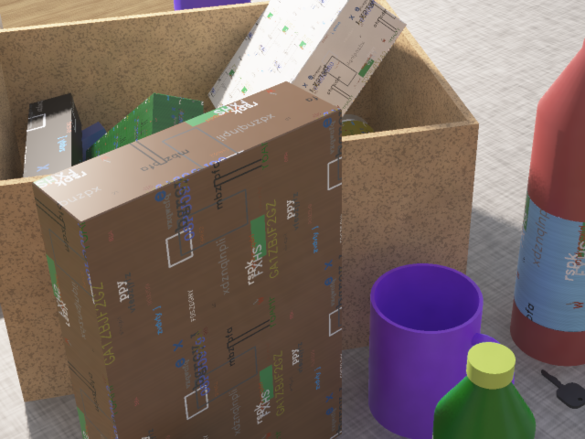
* **the mug at (420, 356) to the box at (205, 275) straight line (meters):** 0.215
* **pixel (343, 341) to the key at (568, 391) straight line (meters):** 0.201
* **pixel (249, 196) to pixel (96, 118) straight line (meters):** 0.470
